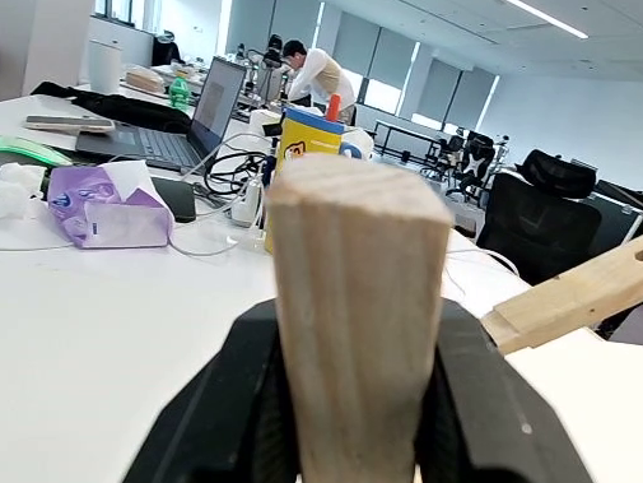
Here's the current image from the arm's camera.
Query: Would you say pixel (628, 366) lies more than 24 cm from where the camera is? Answer yes or no.
Result: yes
Query: Would you say pixel (348, 326) lies more than 4 cm from where the camera is? Answer yes or no.
Result: yes
Query: Would you say pixel (105, 213) lies more than 100 cm from where the camera is? Answer yes or no.
Result: no
Query: Would you say pixel (164, 235) lies more than 100 cm from where the camera is? Answer yes or no.
Result: no
